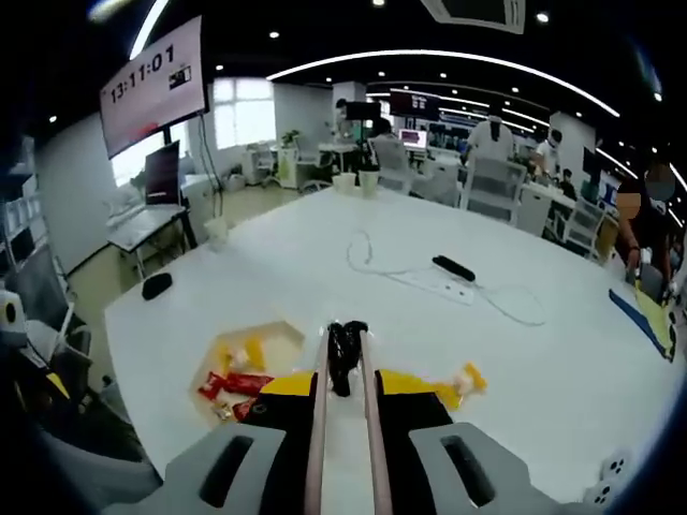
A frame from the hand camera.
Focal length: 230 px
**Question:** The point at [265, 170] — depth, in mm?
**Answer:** 4114 mm from the camera.

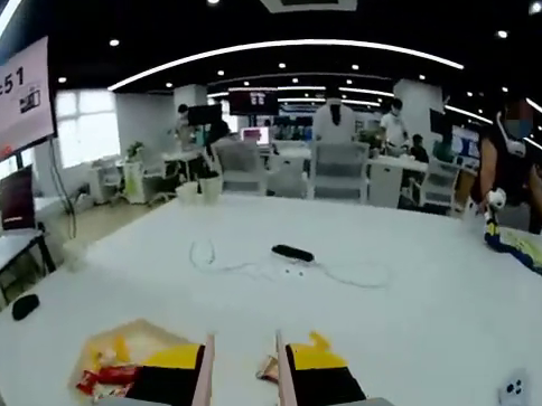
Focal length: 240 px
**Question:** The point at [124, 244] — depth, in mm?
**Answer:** 669 mm from the camera.

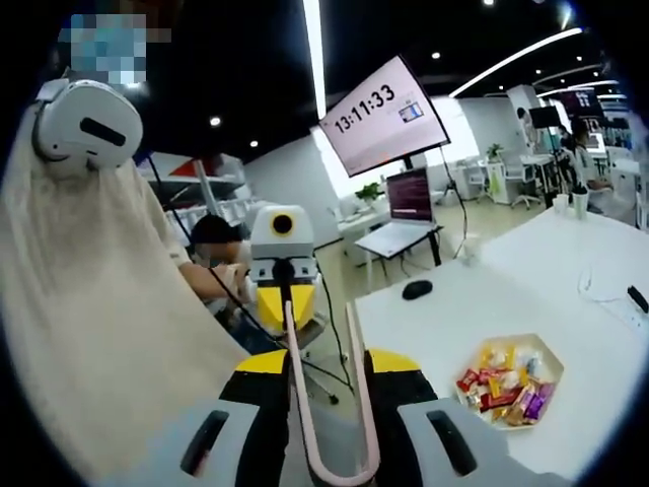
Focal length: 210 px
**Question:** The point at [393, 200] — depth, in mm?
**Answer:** 1009 mm from the camera.

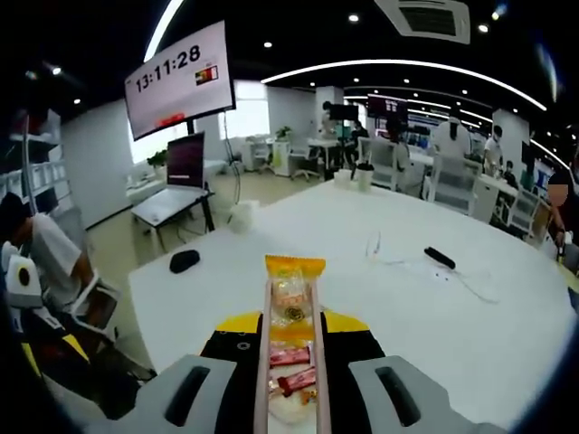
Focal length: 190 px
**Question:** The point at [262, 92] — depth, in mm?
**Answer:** 4446 mm from the camera.

